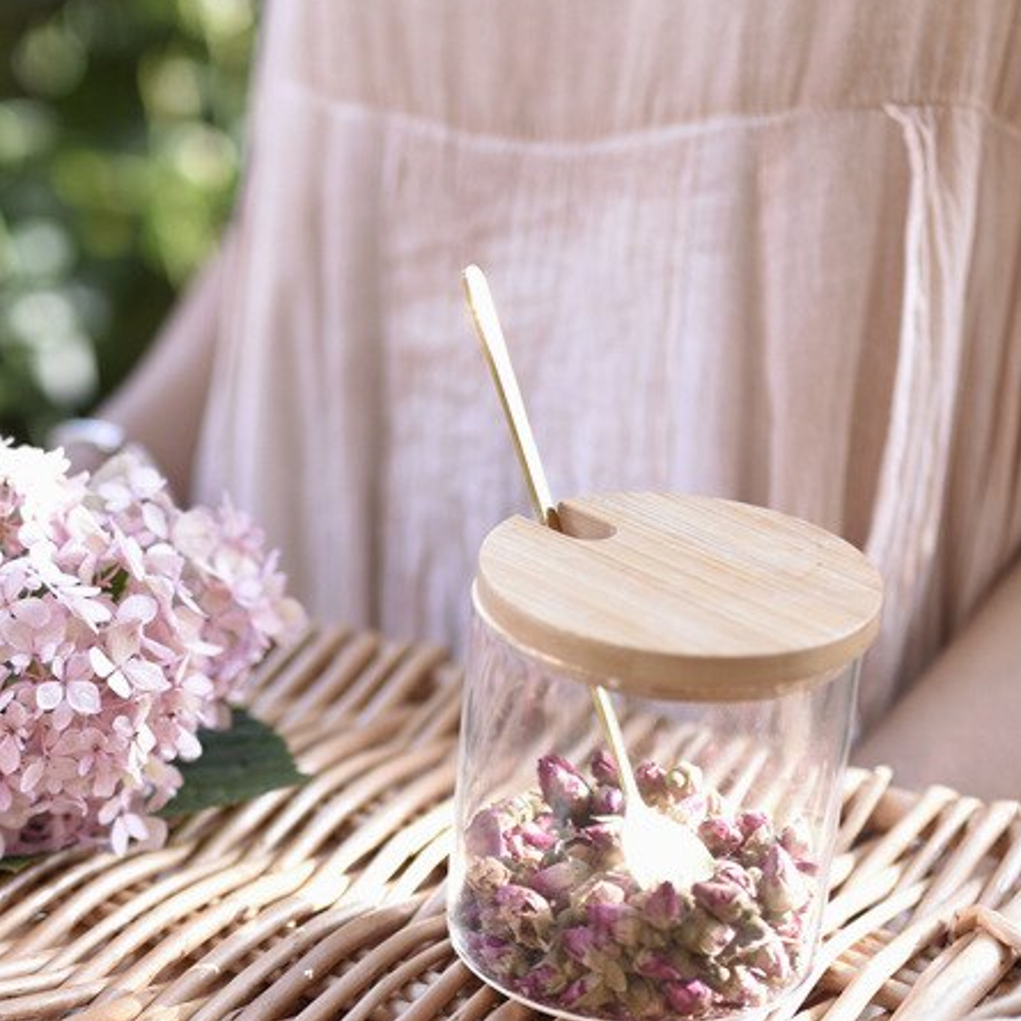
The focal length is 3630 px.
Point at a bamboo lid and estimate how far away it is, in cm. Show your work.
Pixel: (680, 595)
Edge pixels: (478, 577), (882, 609)
Size in pixels = √((882 − 478)² + (609 − 577)²) = 405 px
Actual size ≈ 8.8 cm
Depth = focal length × actual size ÷ size in pixels = 3630 × 8.8 ÷ 405 = 78.9 cm
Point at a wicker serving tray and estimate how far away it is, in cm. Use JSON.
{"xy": [372, 973], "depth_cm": 81.7}
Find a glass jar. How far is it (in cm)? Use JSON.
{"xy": [691, 737], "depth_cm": 80.8}
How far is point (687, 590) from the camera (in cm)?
78.5
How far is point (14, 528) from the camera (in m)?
0.835
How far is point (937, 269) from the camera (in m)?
0.907
